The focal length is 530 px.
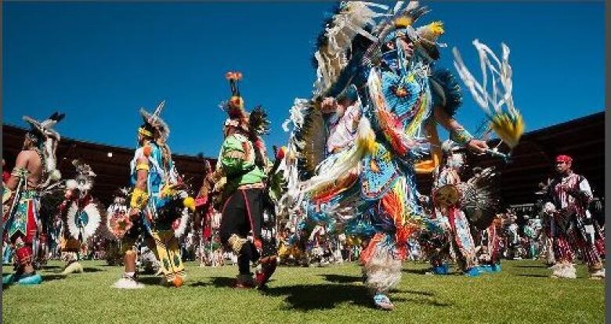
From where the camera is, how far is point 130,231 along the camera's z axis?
605cm

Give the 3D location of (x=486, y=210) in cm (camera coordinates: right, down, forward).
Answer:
(255, 68, 745)

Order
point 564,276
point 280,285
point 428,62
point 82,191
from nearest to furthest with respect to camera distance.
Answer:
1. point 428,62
2. point 280,285
3. point 564,276
4. point 82,191

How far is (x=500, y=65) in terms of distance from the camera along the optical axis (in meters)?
4.22

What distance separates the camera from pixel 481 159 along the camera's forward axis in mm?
21406

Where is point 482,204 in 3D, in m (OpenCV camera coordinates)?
(2.48, 0.60, 7.36)

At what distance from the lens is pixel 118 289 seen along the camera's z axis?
18.3ft

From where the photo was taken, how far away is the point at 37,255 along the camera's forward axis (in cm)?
897

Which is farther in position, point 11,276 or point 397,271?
point 11,276

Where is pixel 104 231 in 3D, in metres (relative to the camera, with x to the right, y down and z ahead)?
(-4.26, 1.47, 11.20)

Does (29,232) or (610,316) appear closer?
(610,316)

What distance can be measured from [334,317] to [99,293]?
2.80m

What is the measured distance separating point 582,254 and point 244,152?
516 centimetres

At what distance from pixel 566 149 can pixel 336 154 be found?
17160mm

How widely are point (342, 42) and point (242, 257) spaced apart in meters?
2.46

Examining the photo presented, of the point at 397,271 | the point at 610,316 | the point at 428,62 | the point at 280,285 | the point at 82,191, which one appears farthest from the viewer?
the point at 82,191

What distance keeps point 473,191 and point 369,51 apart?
11.7ft

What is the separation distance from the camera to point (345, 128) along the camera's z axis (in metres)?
4.68

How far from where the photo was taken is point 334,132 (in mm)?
4766

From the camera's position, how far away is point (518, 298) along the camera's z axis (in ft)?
15.0

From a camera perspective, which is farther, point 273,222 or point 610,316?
point 273,222

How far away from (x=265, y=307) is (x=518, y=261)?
41.5ft

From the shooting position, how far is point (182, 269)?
6355 mm
